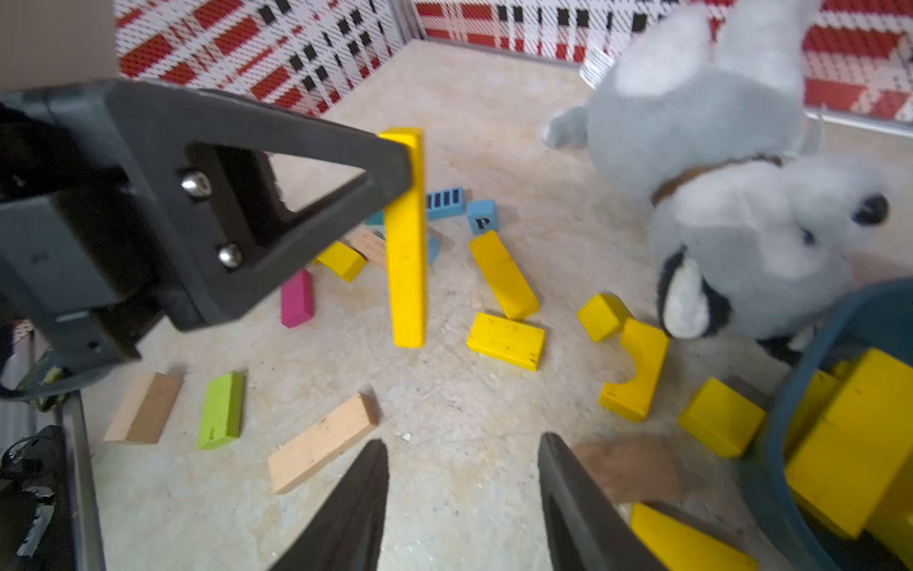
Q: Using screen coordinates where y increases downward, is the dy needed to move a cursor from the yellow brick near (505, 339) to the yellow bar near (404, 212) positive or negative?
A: Negative.
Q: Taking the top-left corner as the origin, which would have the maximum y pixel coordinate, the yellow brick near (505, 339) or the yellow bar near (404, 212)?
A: The yellow brick.
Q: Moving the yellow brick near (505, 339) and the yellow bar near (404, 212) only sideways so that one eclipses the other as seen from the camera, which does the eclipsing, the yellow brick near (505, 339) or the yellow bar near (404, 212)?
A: The yellow bar.
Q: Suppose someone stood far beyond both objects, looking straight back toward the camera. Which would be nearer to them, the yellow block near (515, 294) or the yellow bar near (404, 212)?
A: The yellow block.
